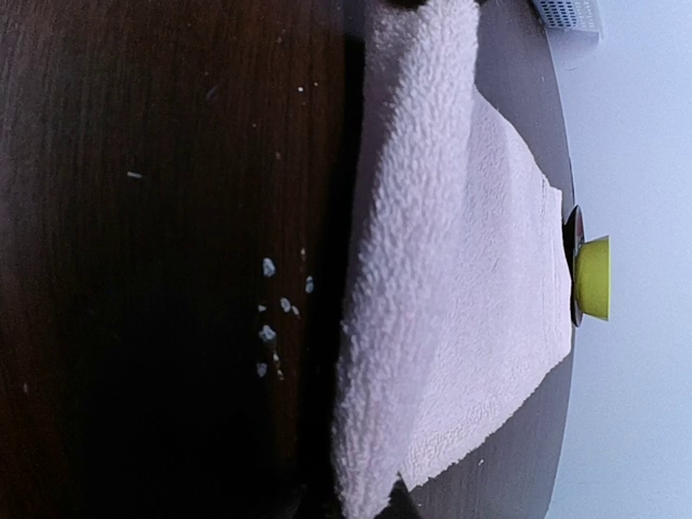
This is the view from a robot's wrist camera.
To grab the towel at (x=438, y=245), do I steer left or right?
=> right
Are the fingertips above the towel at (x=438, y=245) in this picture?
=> no
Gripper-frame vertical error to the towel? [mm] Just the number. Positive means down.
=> -60
